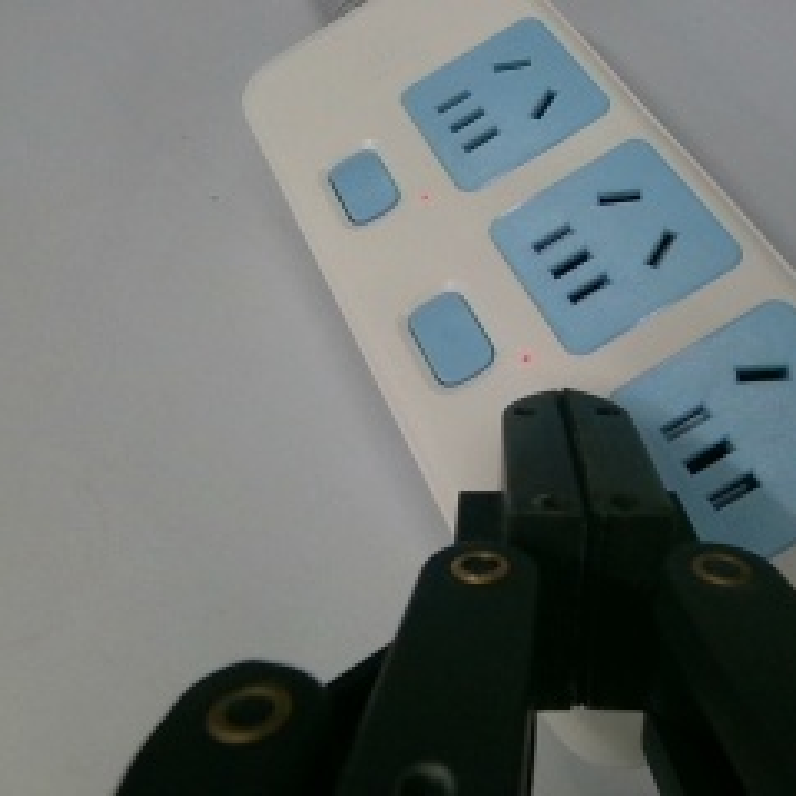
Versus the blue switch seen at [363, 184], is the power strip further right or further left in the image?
Right.
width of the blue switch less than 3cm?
Yes.
